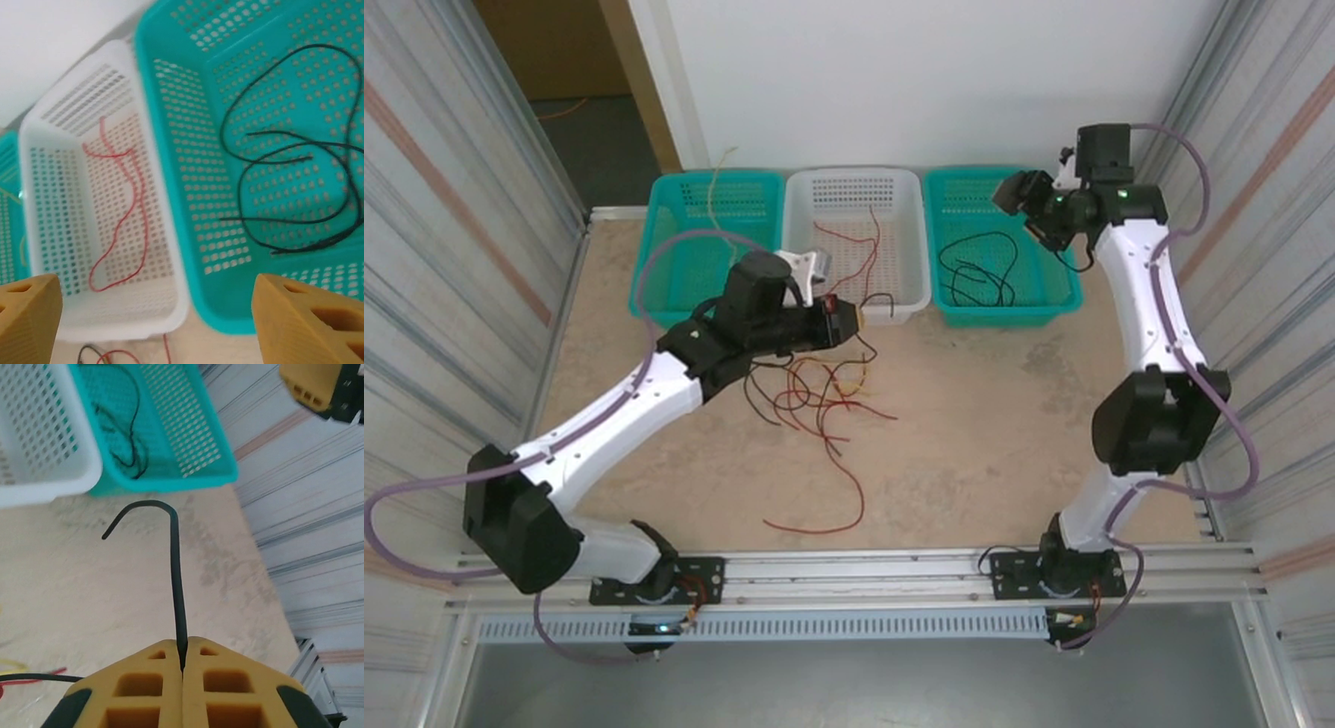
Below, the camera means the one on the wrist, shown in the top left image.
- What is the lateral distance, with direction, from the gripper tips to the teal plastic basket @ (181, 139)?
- Right 2.6 centimeters
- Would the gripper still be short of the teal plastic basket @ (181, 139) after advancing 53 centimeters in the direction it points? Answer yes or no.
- No
